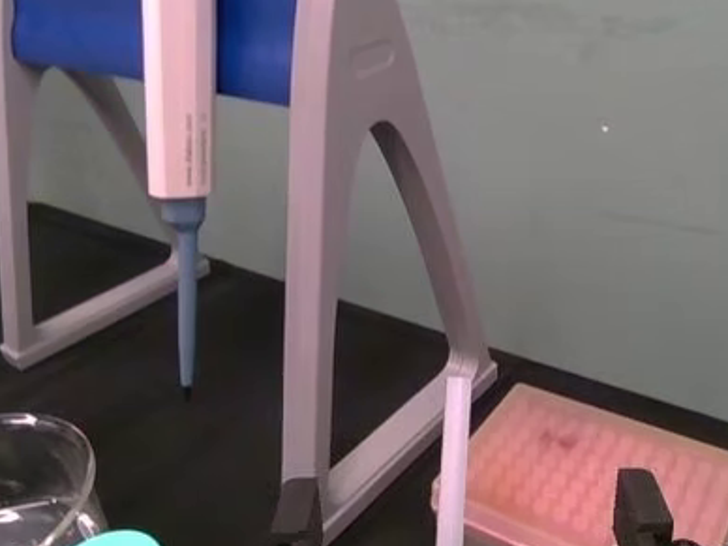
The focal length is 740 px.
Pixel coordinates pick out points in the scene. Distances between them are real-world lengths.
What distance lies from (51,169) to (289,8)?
3.766 ft

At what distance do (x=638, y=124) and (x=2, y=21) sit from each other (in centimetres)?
49.6

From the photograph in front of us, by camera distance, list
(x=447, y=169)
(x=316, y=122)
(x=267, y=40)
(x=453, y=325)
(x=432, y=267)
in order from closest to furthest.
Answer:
(x=316, y=122), (x=267, y=40), (x=432, y=267), (x=453, y=325), (x=447, y=169)

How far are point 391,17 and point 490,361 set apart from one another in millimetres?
230

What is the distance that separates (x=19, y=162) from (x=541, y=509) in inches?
15.18

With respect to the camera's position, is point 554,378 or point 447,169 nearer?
point 554,378

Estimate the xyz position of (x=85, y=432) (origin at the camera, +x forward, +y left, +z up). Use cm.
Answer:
(46.7, 16.8, -9.6)

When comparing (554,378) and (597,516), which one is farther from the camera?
(554,378)

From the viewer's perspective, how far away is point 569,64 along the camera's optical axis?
64.9 cm

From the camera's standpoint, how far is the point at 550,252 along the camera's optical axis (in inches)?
29.83

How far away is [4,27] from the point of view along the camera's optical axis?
45.8cm

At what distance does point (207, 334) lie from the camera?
54.5 cm

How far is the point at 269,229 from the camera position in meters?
1.013

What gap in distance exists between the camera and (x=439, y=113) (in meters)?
0.761

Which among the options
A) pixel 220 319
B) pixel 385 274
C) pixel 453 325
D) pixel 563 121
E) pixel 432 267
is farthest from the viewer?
pixel 385 274

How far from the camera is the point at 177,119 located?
331mm

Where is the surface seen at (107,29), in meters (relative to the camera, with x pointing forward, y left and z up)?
(0.403, 0.137, 0.132)

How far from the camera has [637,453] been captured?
0.324 metres

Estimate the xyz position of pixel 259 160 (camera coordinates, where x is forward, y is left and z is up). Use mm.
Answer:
(957, 132, 145)

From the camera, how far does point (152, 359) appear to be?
525 mm

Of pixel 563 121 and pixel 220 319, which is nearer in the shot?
pixel 220 319

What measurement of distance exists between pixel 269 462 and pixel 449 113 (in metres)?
0.450

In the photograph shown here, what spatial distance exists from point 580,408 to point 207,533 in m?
0.197
